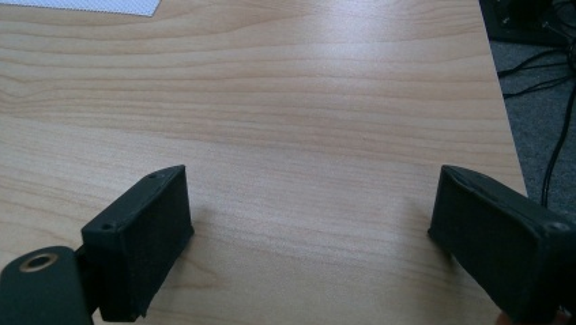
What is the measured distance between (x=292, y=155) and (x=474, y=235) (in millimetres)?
64

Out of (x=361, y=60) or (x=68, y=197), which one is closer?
(x=68, y=197)

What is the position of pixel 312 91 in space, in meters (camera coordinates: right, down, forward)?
(0.011, -0.031, 0.129)

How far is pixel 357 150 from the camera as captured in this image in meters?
0.115

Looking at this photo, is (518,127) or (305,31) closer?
(305,31)

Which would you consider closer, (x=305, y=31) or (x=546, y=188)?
(x=305, y=31)

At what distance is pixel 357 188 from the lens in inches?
4.24

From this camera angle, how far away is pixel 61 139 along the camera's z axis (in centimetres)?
11.7

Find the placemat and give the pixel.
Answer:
(93, 4)

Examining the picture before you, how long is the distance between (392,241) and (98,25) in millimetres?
171

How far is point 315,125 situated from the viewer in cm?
12.0

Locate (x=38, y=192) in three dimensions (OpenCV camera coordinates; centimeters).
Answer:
(-9.1, 1.1, 10.7)

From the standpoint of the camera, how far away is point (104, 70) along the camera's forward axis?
0.443ft

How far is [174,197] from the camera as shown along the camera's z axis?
0.078 m

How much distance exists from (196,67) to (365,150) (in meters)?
0.084

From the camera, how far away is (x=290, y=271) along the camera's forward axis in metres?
0.094

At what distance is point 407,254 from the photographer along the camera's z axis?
97mm

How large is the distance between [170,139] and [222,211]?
3.8cm
